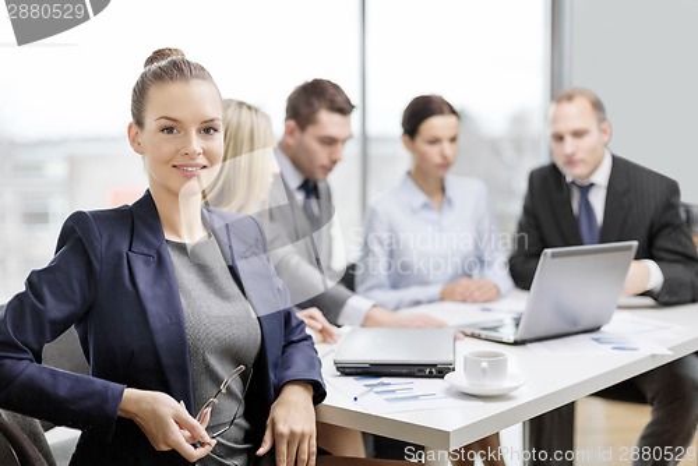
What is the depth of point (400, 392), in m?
1.662
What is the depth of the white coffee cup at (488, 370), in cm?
163.6
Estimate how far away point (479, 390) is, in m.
1.619
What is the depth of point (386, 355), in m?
1.833
